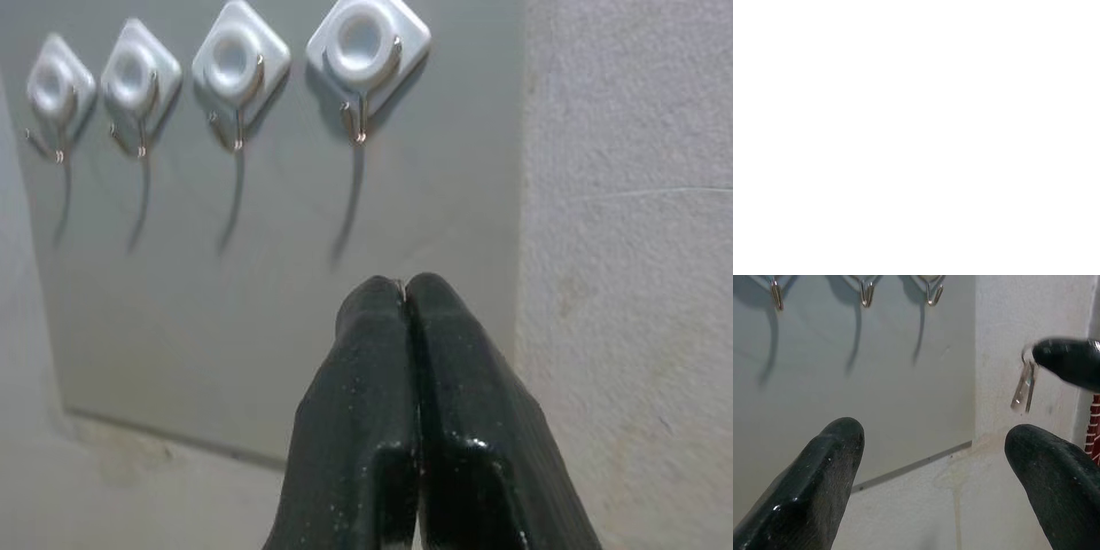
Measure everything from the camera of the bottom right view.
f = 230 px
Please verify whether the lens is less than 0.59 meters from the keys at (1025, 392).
yep

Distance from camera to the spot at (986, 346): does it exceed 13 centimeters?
yep

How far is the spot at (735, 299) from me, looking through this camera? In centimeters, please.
13.6 centimeters

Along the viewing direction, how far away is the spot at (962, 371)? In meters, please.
0.251 meters

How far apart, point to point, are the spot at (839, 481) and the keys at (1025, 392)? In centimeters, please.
31.4 centimeters

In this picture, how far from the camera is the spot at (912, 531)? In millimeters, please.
264 millimeters

